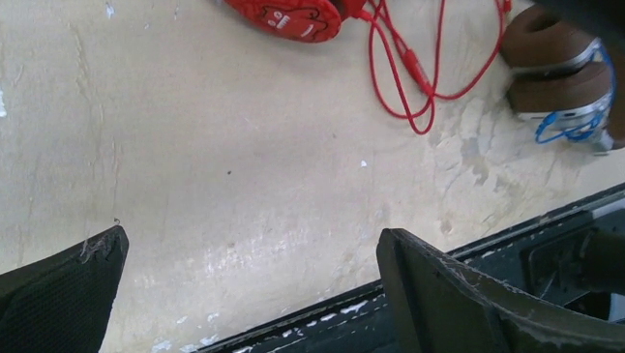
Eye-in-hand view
[request] Estimate the camera's range to the spot at pixel column 252, row 128. Answer in m.
[reply] About 0.291 m from the camera.
[request] Looking at this photo, what's the depth of the spot at pixel column 312, row 54? Answer in m.
[reply] It's roughly 0.312 m from the lens.
[request] farther from camera: the spot at pixel column 261, row 113 or the spot at pixel column 396, row 124?
[reply] My answer is the spot at pixel column 396, row 124.
